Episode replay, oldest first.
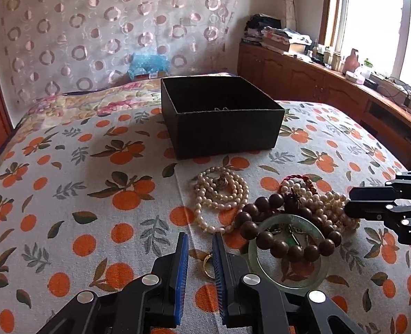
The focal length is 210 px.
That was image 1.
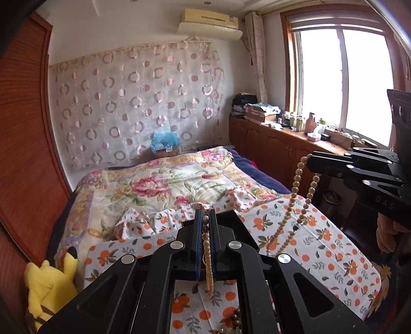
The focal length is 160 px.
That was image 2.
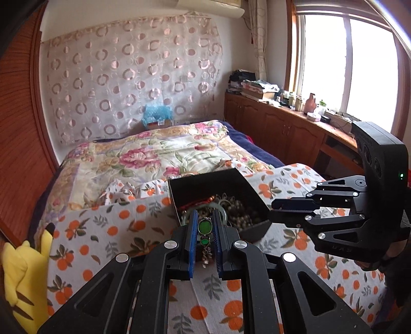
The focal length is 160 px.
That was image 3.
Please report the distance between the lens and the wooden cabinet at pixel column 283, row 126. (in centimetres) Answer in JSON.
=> {"value_cm": 136.5}
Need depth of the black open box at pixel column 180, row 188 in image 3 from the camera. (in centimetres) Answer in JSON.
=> {"value_cm": 26.8}
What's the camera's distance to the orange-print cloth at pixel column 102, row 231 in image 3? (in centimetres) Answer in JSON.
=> {"value_cm": 22.4}
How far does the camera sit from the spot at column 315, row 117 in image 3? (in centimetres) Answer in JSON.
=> {"value_cm": 106.6}
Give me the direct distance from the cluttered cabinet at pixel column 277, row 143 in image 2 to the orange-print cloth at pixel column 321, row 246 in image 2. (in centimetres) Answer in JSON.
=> {"value_cm": 141.7}
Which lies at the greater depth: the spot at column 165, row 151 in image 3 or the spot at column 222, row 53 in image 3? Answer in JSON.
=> {"value": "spot at column 222, row 53 in image 3"}
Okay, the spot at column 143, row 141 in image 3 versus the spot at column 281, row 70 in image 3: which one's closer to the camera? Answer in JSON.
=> {"value": "spot at column 143, row 141 in image 3"}
